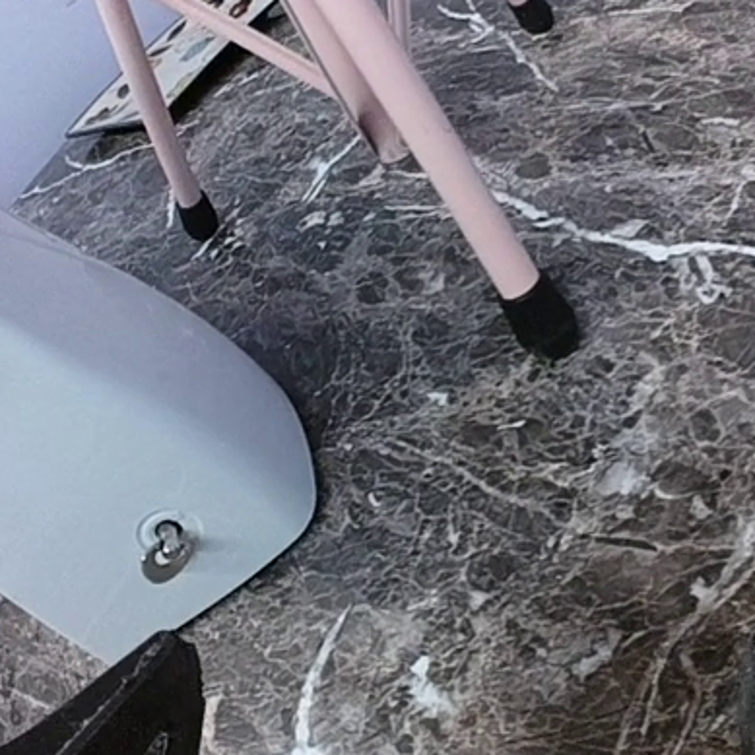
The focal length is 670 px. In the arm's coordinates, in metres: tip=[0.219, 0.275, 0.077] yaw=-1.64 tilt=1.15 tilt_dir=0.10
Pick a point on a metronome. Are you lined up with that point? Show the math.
Metronome: pixel (39, 435)
Spot straight below the gripper: (573, 717)
Offset right in the image ~ -0.118 m
Offset up in the image ~ 0.057 m
Image right, in the arm's axes = (cos(yaw), sin(yaw)) = (cos(-1.64), sin(-1.64)) = (-0.069, -0.998)
Image up, in the arm's axes = (-sin(yaw), cos(yaw)) = (0.998, -0.069)
Move = offset right * image right + offset up * image up = -0.118 * (-0.069, -0.998) + 0.057 * (0.998, -0.069) = (0.065, 0.114) m
Goal = tip + move = (0.219, 0.275) + (0.065, 0.114) = (0.284, 0.389) m
Distance to move = sqrt(0.065**2 + 0.114**2) = 0.131 m
Lined up (within 0.02 m)? 0.131 >= 0.02, so no
